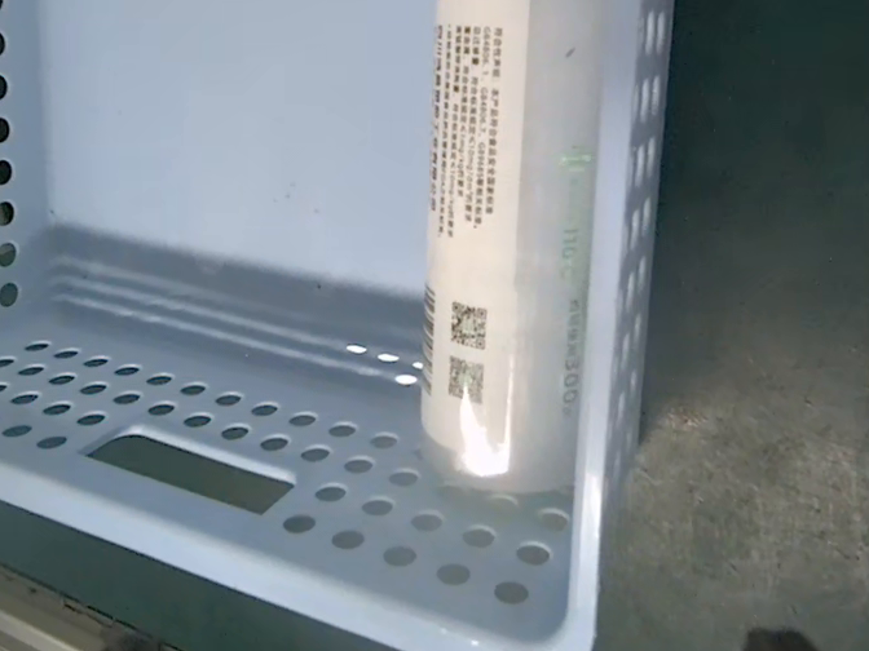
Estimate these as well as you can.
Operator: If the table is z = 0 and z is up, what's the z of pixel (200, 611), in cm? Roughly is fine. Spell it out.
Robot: Zero centimetres
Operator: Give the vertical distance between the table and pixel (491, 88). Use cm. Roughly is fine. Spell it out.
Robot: Five centimetres
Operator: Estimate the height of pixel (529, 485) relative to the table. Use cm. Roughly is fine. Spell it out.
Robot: Five centimetres
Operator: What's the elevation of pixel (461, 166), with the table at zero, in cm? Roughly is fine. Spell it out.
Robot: Five centimetres
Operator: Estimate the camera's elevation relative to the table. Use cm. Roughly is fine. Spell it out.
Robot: Twenty-five centimetres
